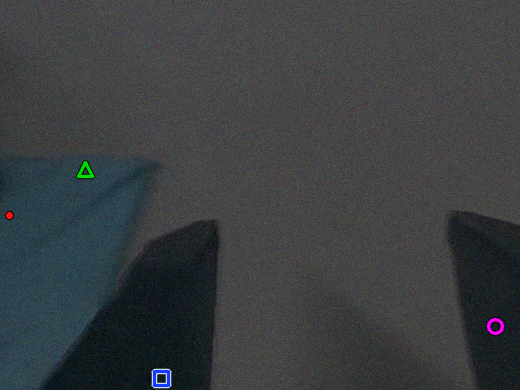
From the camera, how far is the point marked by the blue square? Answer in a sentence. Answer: Its depth is about 6.3 centimetres.
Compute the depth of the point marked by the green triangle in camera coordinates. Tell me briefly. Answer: Close to 18.4 centimetres.
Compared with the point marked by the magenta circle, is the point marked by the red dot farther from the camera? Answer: yes
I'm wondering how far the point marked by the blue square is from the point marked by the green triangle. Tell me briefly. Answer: Just about 12.9 centimetres.
